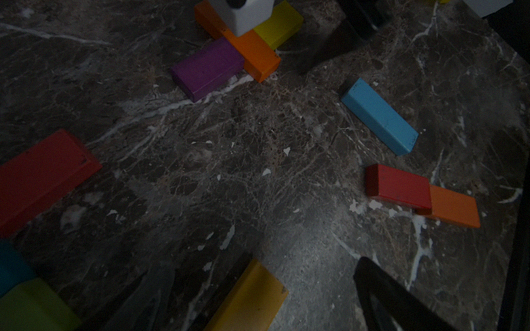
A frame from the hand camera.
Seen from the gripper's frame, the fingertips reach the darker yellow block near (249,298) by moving 0.7 cm to the left, 4.1 cm down and 0.7 cm forward.
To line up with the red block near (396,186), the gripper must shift right.
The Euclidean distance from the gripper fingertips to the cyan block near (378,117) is 18.1 cm.
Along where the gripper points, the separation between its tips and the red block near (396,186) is 8.3 cm.
